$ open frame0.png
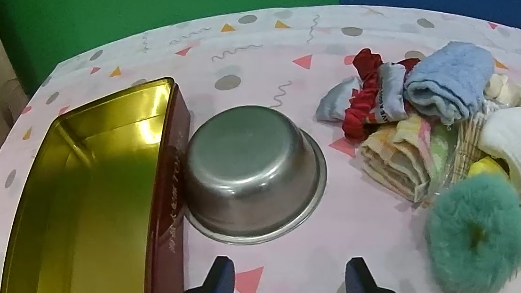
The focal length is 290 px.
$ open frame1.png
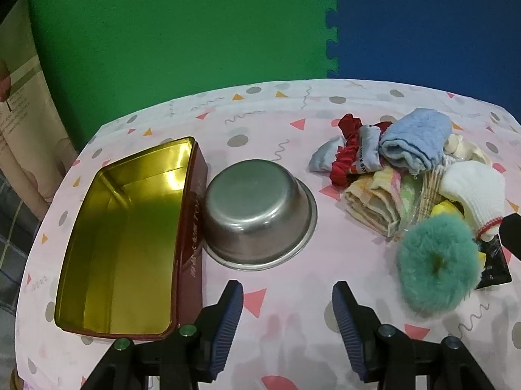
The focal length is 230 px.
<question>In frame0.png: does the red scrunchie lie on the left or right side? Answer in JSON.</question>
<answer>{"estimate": "right"}</answer>
